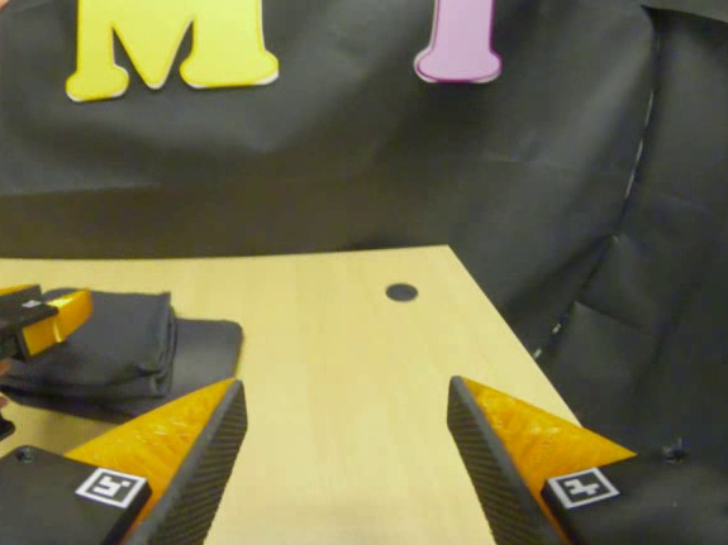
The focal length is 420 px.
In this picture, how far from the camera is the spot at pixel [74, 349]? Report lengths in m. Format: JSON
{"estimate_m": 0.432}
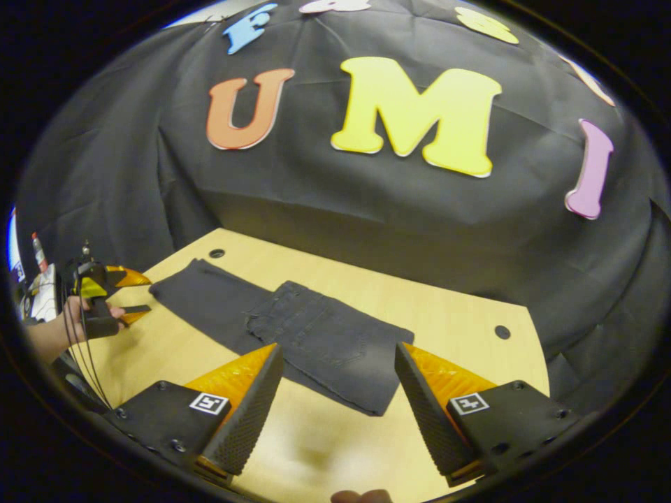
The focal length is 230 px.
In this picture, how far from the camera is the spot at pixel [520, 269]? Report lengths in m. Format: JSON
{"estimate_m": 0.433}
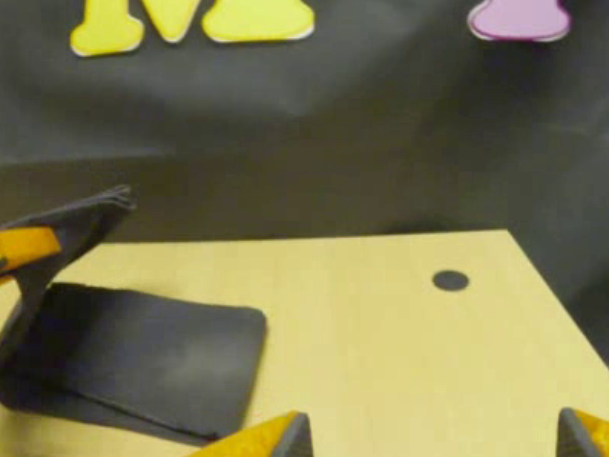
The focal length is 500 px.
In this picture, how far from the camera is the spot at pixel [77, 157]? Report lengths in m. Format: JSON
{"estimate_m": 0.700}
